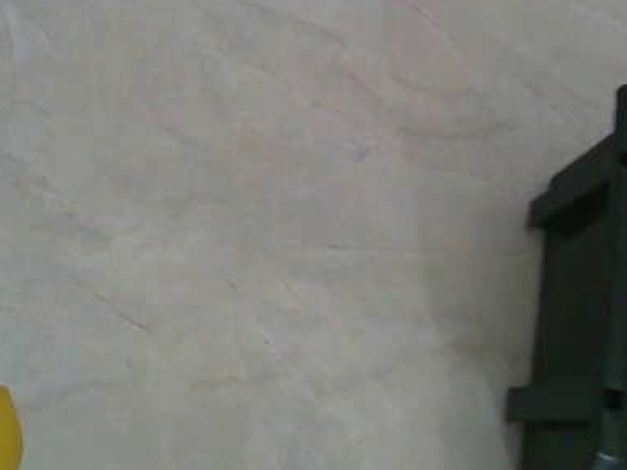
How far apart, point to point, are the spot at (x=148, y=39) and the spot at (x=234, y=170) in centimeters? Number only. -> 8.0
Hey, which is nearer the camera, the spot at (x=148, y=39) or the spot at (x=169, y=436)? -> spot at (x=169, y=436)
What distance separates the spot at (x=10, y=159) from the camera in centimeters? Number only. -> 28.0
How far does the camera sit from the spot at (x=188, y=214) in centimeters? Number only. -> 28.6
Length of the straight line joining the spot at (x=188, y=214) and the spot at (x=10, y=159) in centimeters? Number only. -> 8.1
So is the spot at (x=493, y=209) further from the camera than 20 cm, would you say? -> Yes
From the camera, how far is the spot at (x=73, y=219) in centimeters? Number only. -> 27.7
